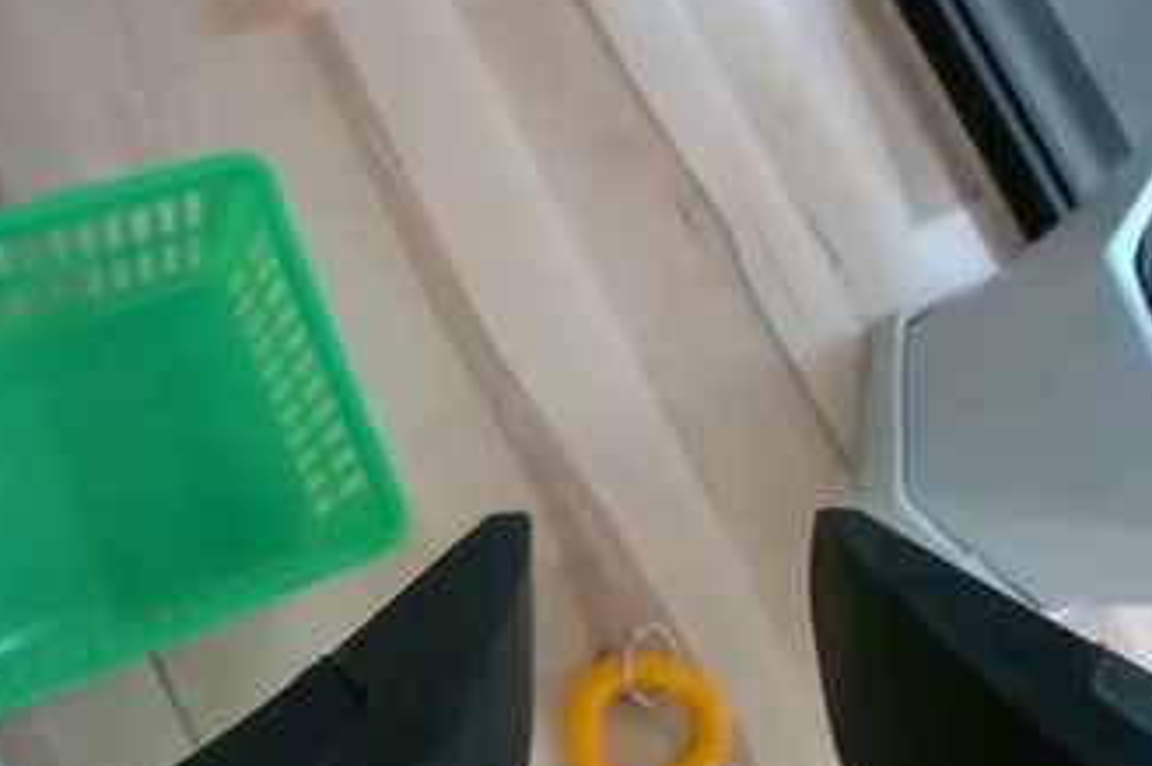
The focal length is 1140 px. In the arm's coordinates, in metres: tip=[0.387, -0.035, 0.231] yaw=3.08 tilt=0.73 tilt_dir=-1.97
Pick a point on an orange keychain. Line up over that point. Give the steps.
Orange keychain: at (646, 729)
Spot straight below the gripper: (385, 688)
Gap right in the image ~ 0.081 m
Gap up in the image ~ -0.011 m
Image right, in the arm's axes = (cos(yaw), sin(yaw)) = (cos(3.08), sin(3.08)) = (-0.998, 0.062)
Image up, in the arm's axes = (-sin(yaw), cos(yaw)) = (-0.062, -0.998)
Move = gap right * image right + gap up * image up = 0.081 * (-0.998, 0.062) + (-0.011) * (-0.062, -0.998) = (-0.080, 0.016) m
Goal = tip + move = (0.387, -0.035) + (-0.080, 0.016) = (0.307, -0.019) m
Length of the move = sqrt((-0.080)**2 + 0.016**2) = 0.082 m
Lined up before moving (within 0.02 m)? 0.082 >= 0.02, so no
